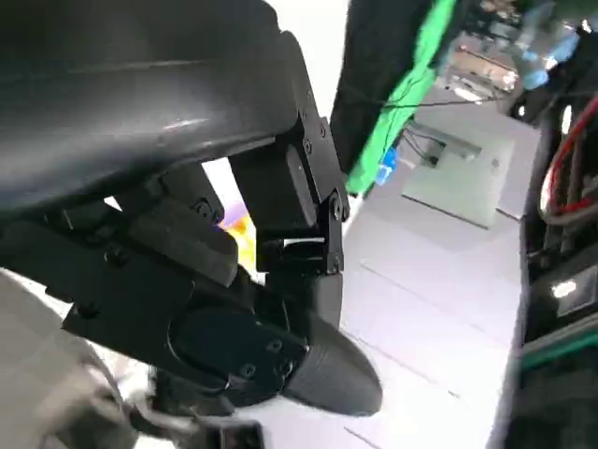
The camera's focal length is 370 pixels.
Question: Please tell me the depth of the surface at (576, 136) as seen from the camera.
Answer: 520.3 cm

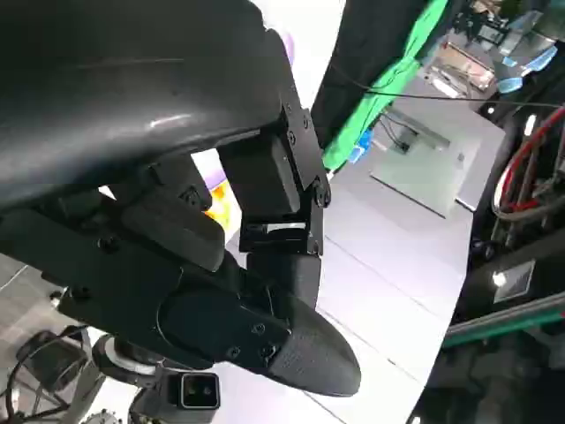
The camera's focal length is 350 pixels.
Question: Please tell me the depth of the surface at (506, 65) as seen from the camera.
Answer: 111.1 cm

